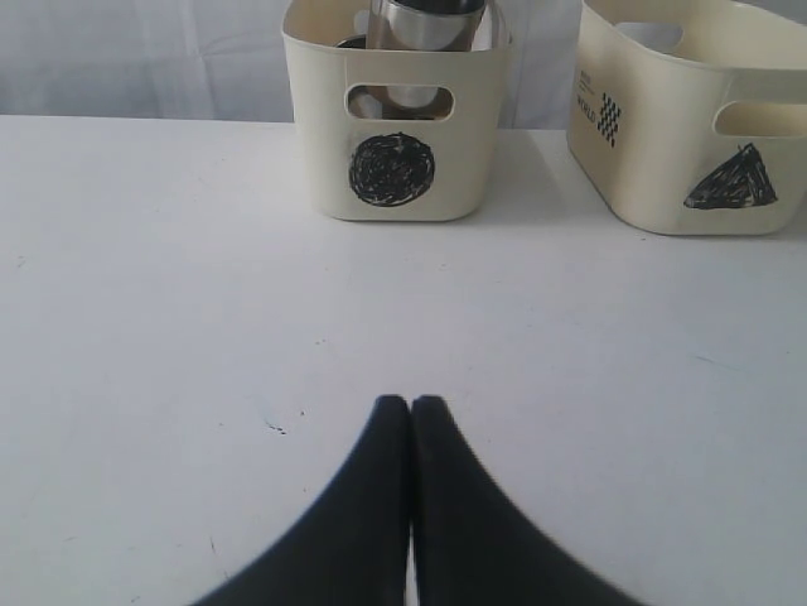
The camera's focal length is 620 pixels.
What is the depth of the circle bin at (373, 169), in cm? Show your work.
Real span ≈ 15.5 cm
Opposite edges: (294, 110), (499, 110)
Span in pixels = 499 - 294 = 205 px
Distance from the camera = focal length × real span / span in pixels = 620 × 15.5 / 205 = 46.9 cm
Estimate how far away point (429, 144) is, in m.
0.468
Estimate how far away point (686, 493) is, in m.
0.307
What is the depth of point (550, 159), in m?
0.636
